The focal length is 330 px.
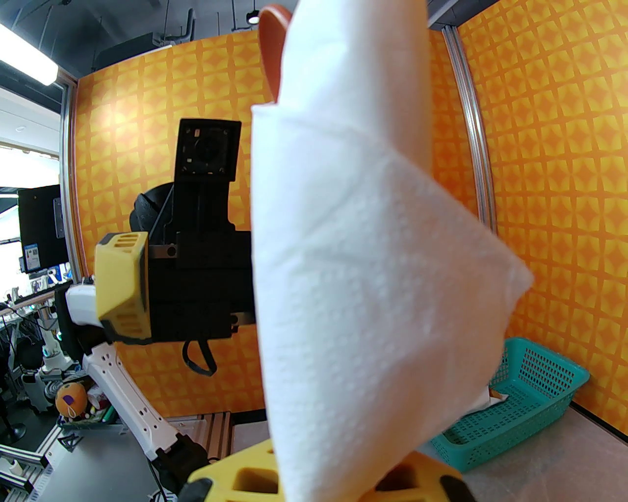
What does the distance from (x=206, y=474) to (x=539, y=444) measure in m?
0.634

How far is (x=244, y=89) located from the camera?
0.641 meters

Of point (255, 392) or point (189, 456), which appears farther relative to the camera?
point (255, 392)

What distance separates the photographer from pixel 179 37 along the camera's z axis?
2.109 meters

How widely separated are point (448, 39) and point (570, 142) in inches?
17.84

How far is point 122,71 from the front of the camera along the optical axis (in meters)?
0.566

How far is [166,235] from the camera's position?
20.6 centimetres

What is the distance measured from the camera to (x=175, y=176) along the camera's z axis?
7.23 inches

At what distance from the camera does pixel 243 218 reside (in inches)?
27.44

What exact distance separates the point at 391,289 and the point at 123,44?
3.185 metres

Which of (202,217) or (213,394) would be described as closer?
(202,217)

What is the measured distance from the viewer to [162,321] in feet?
0.615

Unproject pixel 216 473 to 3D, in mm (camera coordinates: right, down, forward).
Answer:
(-24, 46, 62)

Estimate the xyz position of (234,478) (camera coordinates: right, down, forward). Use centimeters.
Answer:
(-1.9, 4.7, 6.2)

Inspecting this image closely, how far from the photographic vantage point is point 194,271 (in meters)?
0.195

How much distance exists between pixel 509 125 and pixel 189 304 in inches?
30.27

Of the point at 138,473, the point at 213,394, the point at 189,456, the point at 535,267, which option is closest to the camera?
the point at 189,456
